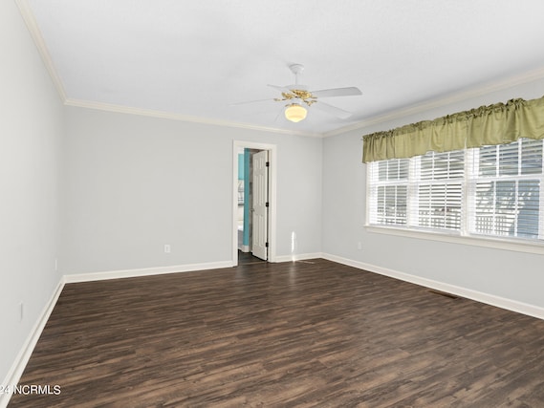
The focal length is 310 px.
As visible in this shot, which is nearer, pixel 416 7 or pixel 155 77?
pixel 416 7

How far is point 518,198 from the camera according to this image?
3.35 meters

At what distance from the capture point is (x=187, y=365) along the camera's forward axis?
7.52 feet

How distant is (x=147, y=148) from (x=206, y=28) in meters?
2.89

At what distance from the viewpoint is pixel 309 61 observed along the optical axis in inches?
119

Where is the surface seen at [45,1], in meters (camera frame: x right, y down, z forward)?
(-1.59, -1.43, 2.24)

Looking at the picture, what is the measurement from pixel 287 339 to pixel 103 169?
3710 millimetres

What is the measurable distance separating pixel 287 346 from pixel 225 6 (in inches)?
104

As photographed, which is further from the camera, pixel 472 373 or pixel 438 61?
pixel 438 61

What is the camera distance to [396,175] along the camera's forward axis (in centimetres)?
491

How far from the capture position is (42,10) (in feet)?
7.65

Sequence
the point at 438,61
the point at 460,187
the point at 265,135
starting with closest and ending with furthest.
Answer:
the point at 438,61 → the point at 460,187 → the point at 265,135

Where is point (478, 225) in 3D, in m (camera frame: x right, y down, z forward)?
(2.56, 0.26, 3.77)

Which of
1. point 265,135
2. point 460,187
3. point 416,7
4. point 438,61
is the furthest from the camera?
point 265,135

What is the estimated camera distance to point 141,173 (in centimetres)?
493

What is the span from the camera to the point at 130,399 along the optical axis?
1.89 m

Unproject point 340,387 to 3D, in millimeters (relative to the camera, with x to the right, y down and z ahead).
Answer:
(450, 1194, 2013)

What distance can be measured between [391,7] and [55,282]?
452cm

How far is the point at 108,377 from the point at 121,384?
5.8 inches

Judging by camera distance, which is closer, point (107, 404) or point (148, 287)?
point (107, 404)

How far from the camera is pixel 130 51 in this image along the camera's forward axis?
9.62 ft

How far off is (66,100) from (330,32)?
12.5 ft

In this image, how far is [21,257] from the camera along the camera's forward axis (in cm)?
229
